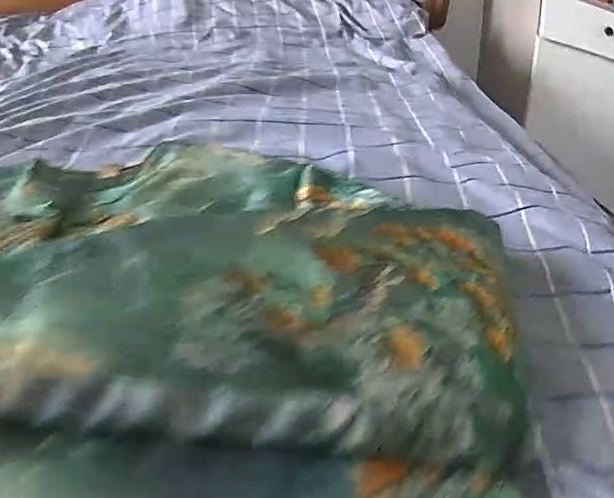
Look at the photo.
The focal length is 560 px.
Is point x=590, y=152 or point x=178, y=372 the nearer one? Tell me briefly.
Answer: Of point x=178, y=372 and point x=590, y=152, the one nearer the lens is point x=178, y=372.
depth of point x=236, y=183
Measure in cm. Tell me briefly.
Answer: The estimated depth of point x=236, y=183 from the camera is 46.3 cm.
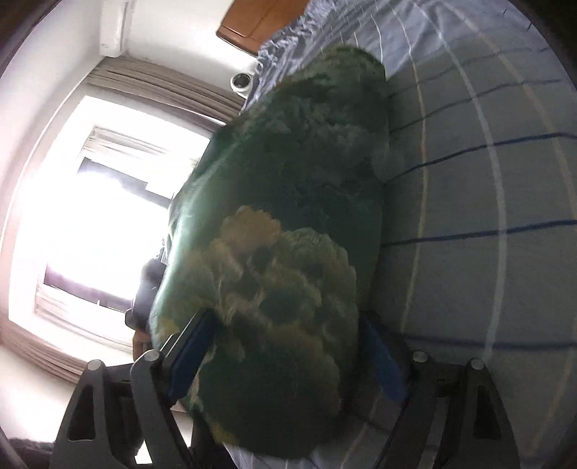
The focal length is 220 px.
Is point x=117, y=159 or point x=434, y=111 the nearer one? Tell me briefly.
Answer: Of point x=434, y=111 and point x=117, y=159, the one nearer the lens is point x=434, y=111.
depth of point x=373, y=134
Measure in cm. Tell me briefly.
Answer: The estimated depth of point x=373, y=134 from the camera is 13.1 cm.
